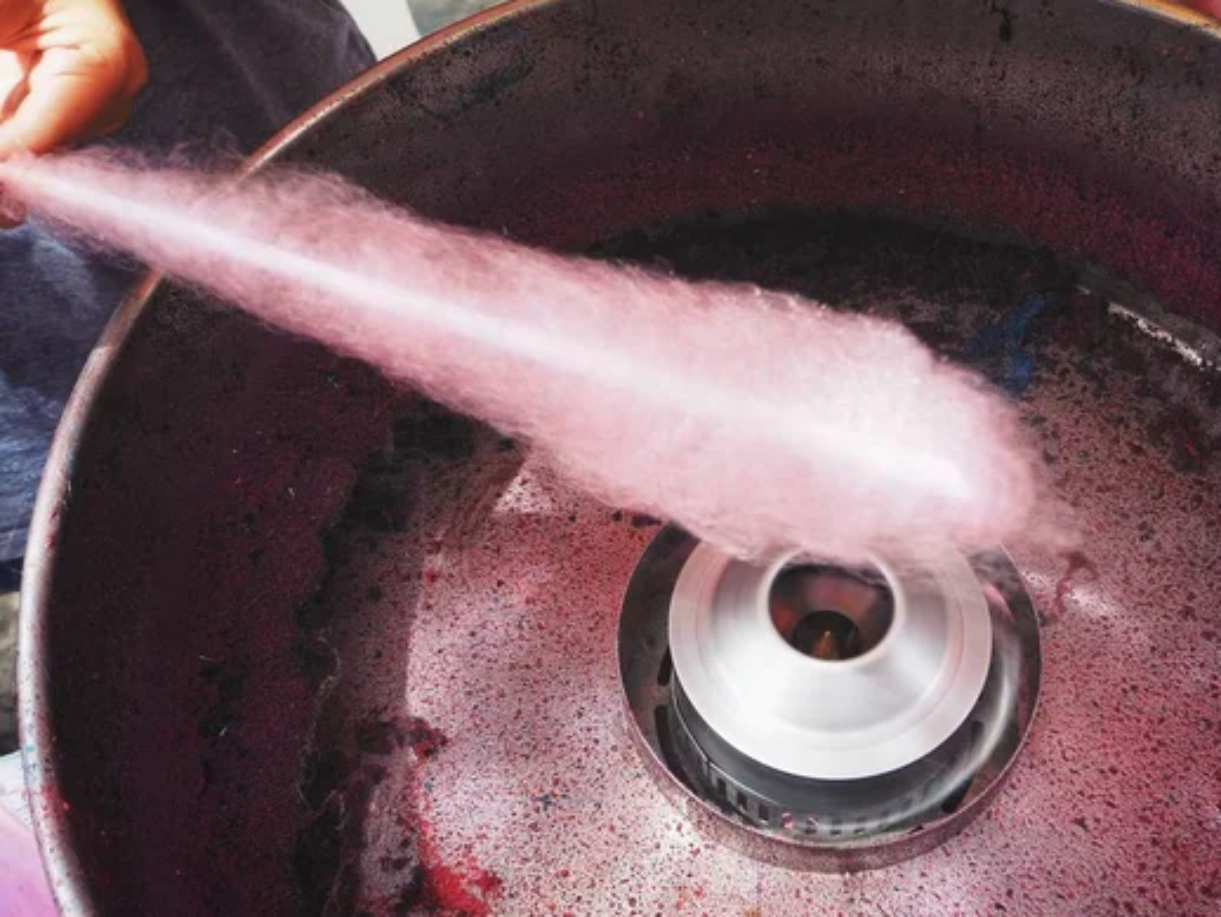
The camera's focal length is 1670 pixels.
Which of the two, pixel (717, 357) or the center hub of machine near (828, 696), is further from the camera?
Pixel (717, 357), it's more distant.
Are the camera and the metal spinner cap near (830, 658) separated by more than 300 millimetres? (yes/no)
Yes
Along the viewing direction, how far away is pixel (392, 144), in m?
0.767 metres from the camera.
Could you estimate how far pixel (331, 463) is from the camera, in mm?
The depth is 801 millimetres.
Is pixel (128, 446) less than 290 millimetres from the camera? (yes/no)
No
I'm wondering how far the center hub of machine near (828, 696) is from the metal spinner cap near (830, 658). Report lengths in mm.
It's about 45 millimetres.
